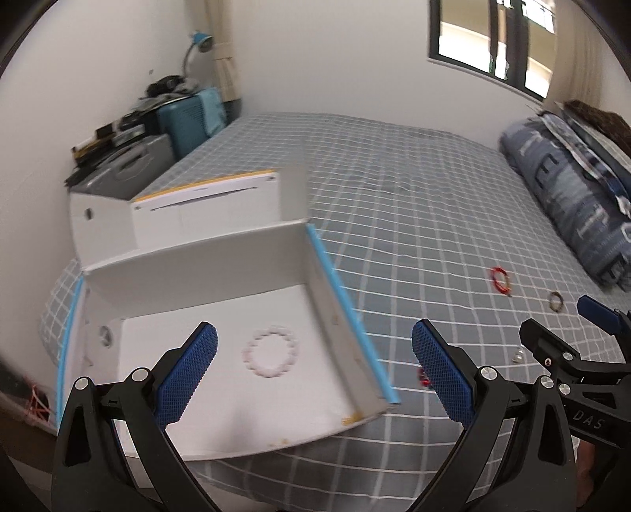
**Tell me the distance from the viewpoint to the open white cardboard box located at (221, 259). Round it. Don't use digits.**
thirty centimetres

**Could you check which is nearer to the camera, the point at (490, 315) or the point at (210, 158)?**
the point at (490, 315)

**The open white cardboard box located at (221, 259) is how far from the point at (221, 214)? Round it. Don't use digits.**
twenty-two centimetres

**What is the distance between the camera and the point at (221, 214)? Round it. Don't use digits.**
forty-eight centimetres

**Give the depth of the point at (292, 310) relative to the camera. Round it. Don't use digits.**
thirty-five centimetres

